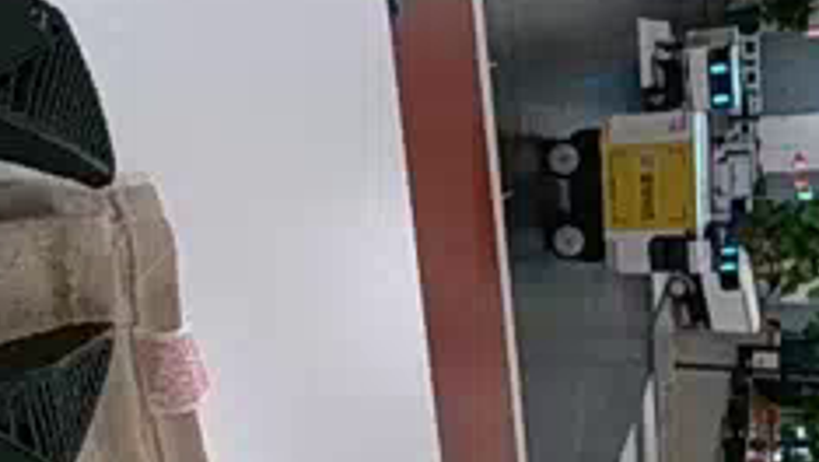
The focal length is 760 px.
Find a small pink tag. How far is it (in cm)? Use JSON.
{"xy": [169, 362], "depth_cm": 21.9}
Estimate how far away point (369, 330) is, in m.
0.352
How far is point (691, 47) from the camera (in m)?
6.326
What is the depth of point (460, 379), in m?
2.666
